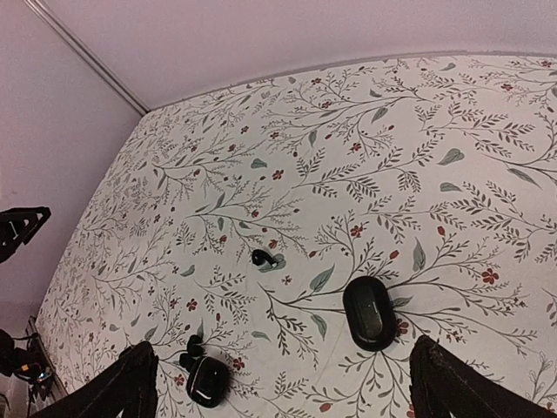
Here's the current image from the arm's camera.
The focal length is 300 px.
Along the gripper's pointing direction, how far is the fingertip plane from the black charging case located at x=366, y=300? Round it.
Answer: Approx. 11 cm.
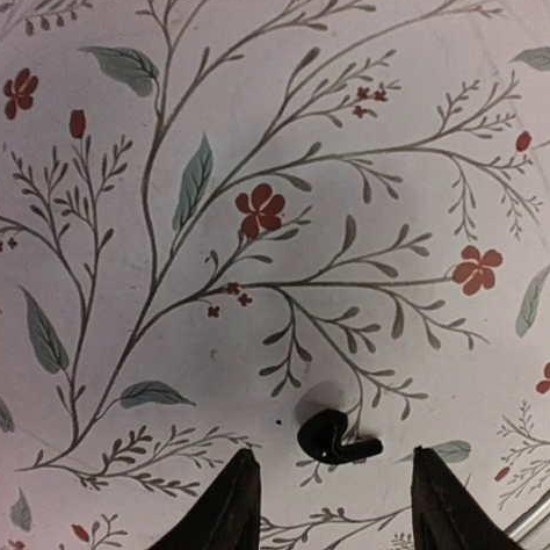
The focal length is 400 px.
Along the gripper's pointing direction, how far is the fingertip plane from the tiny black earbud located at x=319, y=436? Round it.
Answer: Approx. 3 cm.
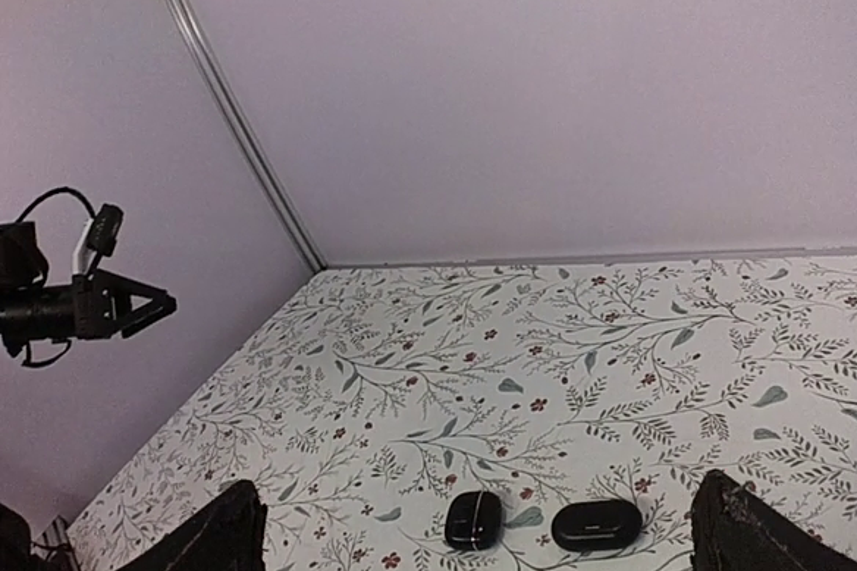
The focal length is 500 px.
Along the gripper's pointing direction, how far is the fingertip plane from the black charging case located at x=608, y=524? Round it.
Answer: Approx. 13 cm.
